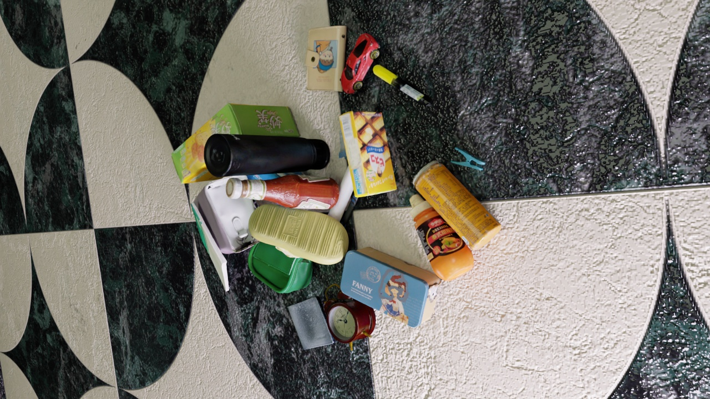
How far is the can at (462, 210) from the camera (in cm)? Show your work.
Opposite edges: (422, 167), (490, 240)
Real size ≈ 15.4 cm
Apparent size = √((490 - 422)² + (240 - 167)²) = 100 px
Focal length ≈ 510 px
Distance = focal length · real size / apparent size = 510 · 15.4 / 100 = 78.5 cm
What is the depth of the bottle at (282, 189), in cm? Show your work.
Opposite edges: (226, 184), (338, 196)
Real size ≈ 19.5 cm
Apparent size = √((338 - 226)² + (196 - 184)²) = 113 px
Distance = focal length · real size / apparent size = 510 · 19.5 / 113 = 88.0 cm
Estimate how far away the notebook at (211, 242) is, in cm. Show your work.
Opposite edges: (191, 203), (229, 285)
Real size ≈ 19.9 cm
Apparent size = √((229 - 191)² + (285 - 203)²) = 90 px
Distance = focal length · real size / apparent size = 510 · 19.9 / 90 = 112.8 cm
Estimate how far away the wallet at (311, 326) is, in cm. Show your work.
Opposite edges: (302, 301), (319, 346)
Real size ≈ 9.7 cm
Apparent size = √((319 - 302)² + (346 - 301)²) = 48 px
Distance = focal length · real size / apparent size = 510 · 9.7 / 48 = 103.1 cm
